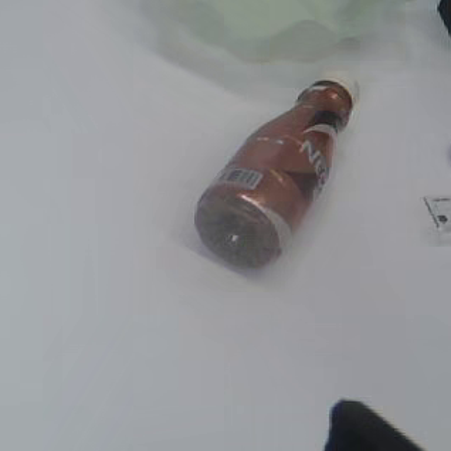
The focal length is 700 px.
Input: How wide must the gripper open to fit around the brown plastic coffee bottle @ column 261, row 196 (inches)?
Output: 2.1 inches
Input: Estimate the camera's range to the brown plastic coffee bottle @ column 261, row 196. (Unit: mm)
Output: 385 millimeters
